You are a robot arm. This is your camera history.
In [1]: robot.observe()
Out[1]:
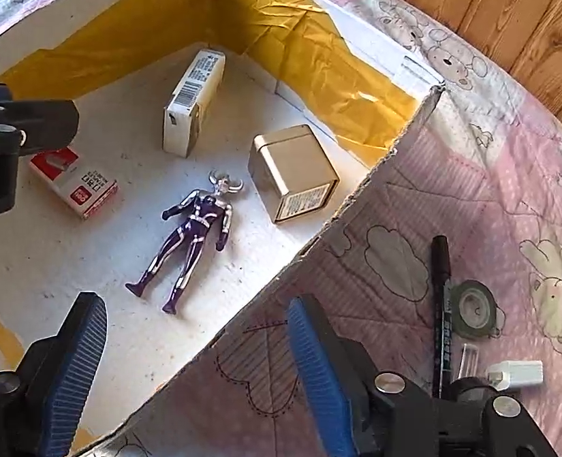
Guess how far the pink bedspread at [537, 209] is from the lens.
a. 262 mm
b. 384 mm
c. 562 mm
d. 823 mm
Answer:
b
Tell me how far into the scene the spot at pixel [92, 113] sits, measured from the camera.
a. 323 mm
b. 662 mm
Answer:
a
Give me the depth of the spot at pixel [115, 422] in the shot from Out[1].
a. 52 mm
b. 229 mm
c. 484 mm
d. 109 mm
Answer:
b
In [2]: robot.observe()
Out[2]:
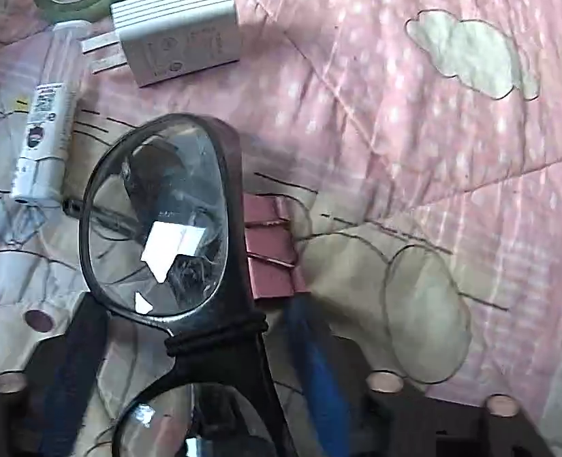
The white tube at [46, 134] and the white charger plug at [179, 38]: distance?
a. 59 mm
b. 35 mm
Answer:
a
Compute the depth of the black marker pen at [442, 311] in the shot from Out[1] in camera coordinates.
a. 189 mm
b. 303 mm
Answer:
b
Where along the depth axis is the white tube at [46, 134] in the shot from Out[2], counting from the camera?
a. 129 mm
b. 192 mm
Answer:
a
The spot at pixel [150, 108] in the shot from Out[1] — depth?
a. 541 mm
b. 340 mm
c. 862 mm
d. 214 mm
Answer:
b
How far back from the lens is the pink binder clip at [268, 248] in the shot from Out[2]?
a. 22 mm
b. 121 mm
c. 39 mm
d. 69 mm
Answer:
b
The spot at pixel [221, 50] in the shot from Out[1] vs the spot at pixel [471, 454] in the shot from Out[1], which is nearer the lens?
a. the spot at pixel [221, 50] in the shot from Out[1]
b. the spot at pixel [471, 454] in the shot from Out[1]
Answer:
b
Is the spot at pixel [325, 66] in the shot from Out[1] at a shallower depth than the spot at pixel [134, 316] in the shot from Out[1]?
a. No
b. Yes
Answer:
a
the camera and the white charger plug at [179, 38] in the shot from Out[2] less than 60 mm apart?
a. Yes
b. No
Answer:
b
